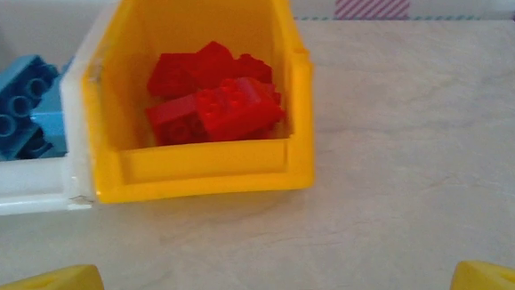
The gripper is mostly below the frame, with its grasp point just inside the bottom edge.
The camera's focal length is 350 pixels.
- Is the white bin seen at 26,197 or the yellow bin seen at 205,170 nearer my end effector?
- the yellow bin
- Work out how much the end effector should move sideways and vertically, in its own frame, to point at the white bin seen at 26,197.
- left by 130 mm and down by 30 mm
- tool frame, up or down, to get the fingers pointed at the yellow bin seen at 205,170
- down
